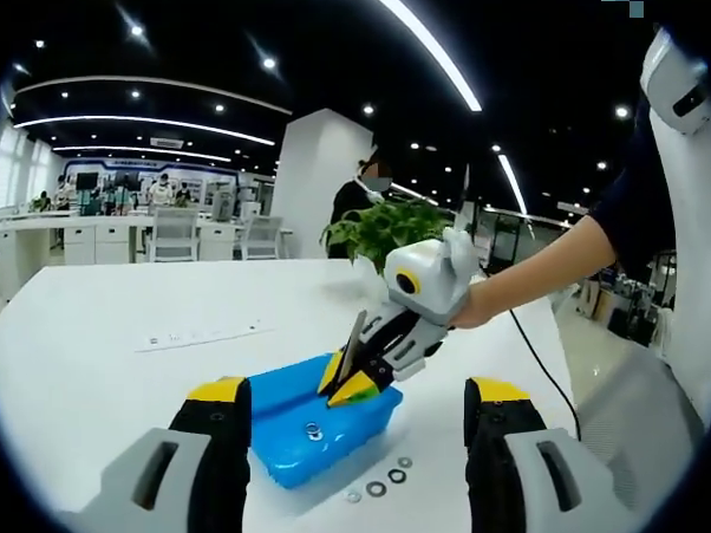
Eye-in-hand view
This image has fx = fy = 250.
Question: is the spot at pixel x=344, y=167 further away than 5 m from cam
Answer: No

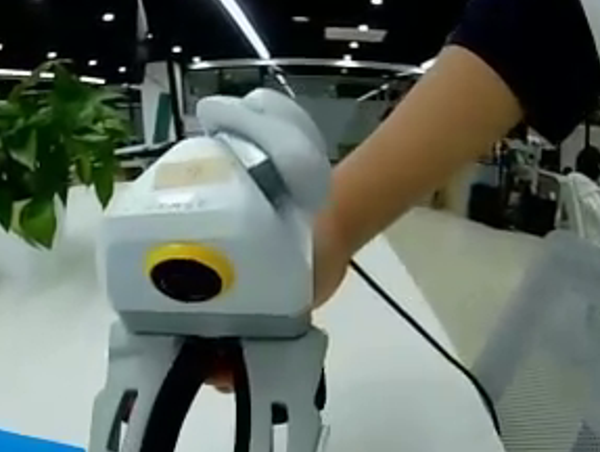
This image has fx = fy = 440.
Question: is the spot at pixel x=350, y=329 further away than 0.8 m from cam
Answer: No

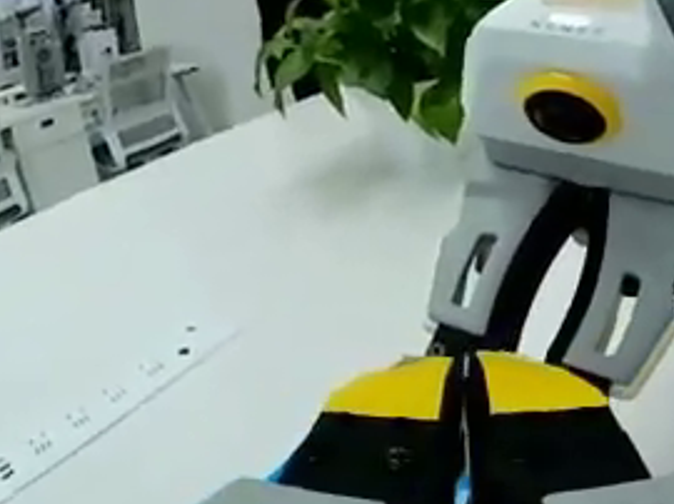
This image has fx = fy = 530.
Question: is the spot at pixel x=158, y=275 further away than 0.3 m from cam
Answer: Yes

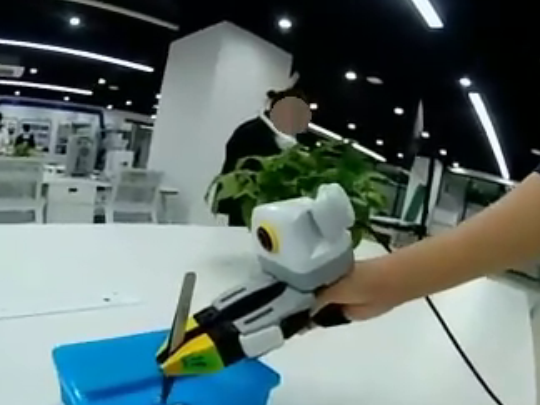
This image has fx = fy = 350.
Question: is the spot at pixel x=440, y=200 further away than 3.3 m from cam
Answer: Yes

